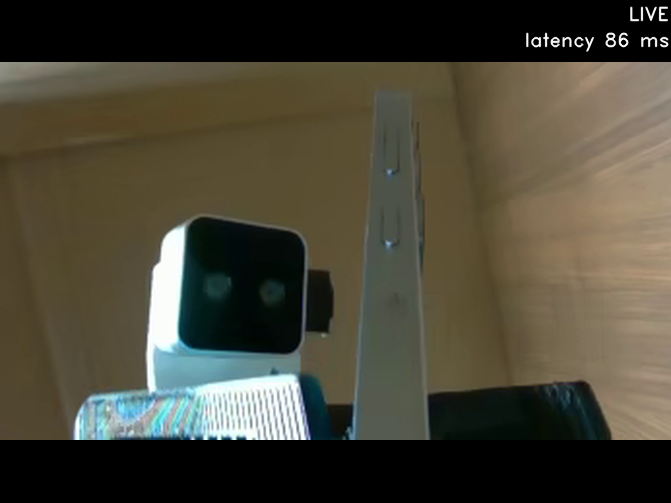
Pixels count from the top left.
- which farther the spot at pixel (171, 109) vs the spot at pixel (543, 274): The spot at pixel (171, 109).
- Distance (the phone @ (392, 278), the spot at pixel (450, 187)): 81 centimetres.
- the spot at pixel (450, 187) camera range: 88 centimetres.
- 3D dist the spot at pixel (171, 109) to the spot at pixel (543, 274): 54 centimetres.
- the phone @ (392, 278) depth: 9 centimetres.
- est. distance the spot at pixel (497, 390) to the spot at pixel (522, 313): 67 centimetres.
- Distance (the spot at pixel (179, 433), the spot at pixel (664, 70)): 45 centimetres.
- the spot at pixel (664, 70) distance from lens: 44 centimetres.
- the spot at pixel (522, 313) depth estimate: 79 centimetres.
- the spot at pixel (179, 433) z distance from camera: 12 centimetres.
